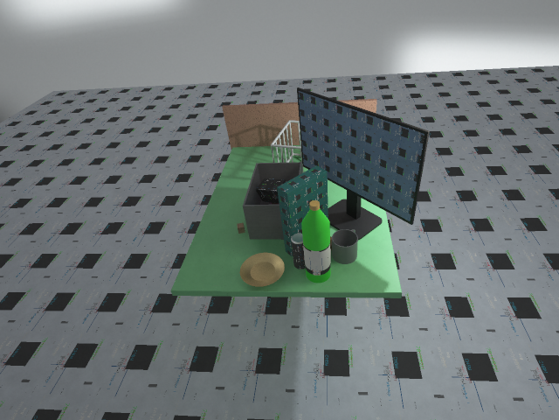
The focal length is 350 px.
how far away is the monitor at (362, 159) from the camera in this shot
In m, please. 1.21m
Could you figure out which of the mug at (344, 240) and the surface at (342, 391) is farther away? the surface at (342, 391)
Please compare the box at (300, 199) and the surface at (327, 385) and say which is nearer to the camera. the box at (300, 199)
